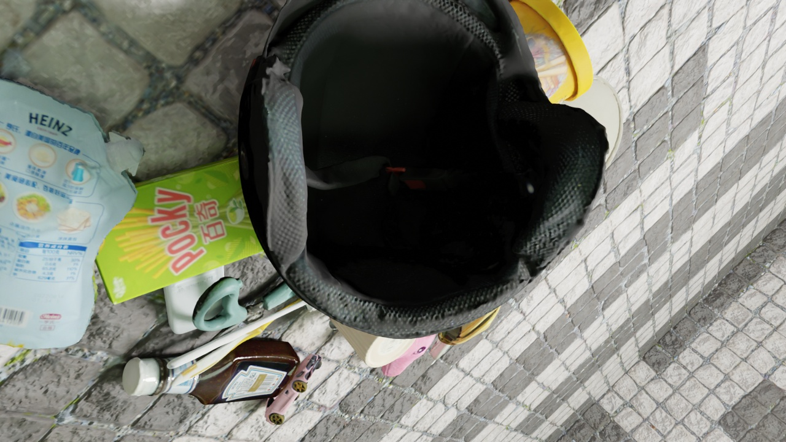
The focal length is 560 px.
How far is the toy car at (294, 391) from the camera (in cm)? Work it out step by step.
Opposite edges: (315, 354), (268, 422)
True span ≈ 10.6 cm
Span in the image = sqrt((315 - 268)^2 + (422 - 354)^2) = 83 px
Distance = focal length * true span / span in the image = 560 * 10.6 / 83 = 71.5 cm
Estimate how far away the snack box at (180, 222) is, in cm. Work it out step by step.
Opposite edges: (95, 261), (246, 206)
True span ≈ 13.1 cm
Span in the image = sqrt((246 - 95)^2 + (261 - 206)^2) = 161 px
Distance = focal length * true span / span in the image = 560 * 13.1 / 161 = 45.6 cm
